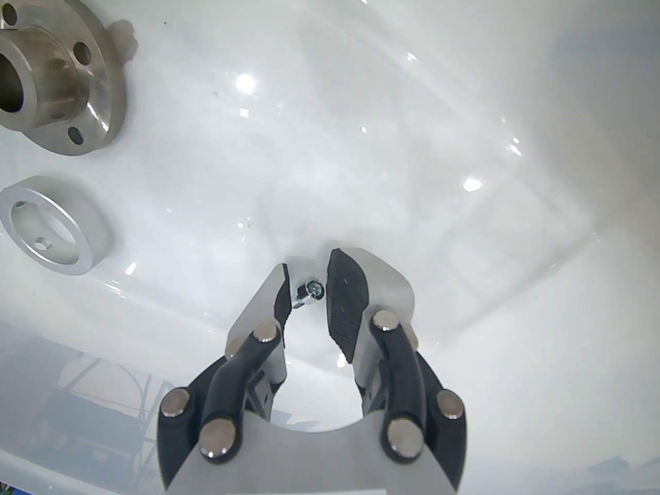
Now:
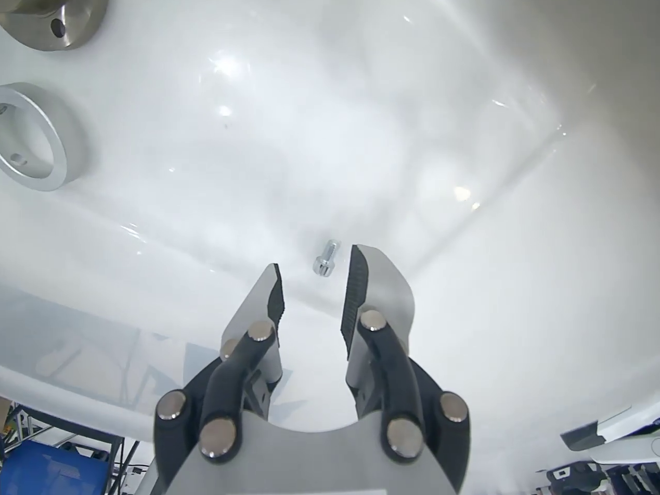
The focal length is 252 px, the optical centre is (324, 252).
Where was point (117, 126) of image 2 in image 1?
[141, 217]
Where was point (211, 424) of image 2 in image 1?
on the gripper
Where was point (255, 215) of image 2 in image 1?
hidden
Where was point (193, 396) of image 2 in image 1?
on the gripper
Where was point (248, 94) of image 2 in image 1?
[275, 193]
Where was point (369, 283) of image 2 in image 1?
moved
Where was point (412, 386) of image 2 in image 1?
on the gripper
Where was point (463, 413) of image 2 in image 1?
on the gripper
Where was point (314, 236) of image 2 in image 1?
hidden
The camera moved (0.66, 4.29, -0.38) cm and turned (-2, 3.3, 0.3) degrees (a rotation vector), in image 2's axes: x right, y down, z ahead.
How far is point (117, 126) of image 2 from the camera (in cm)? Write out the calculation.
Match in image 1: (141, 217)
Lens distortion: too large to triangulate
Estimated depth ≈ 12.0 cm
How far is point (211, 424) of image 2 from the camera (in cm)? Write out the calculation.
Match in image 1: it moves with the camera, so can't triangulate
Estimated depth ≈ 5.7 cm
